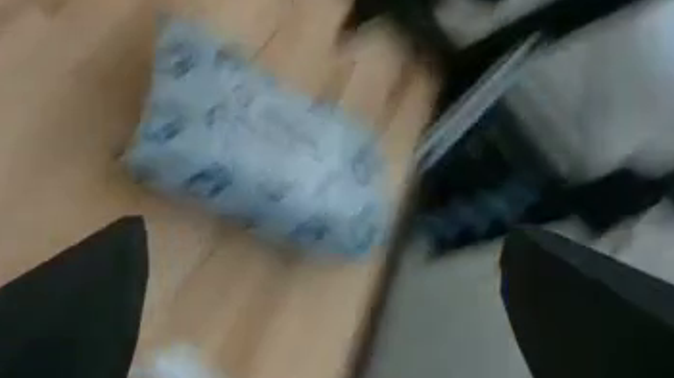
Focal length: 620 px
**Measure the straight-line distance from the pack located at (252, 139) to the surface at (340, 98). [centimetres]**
17.2 cm

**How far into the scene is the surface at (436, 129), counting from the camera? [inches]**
24.4 in

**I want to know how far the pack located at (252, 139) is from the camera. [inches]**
15.1 in

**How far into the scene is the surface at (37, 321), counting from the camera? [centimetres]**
6.6 cm

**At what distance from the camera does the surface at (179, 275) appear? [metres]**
0.372 m

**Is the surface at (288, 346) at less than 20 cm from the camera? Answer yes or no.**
No

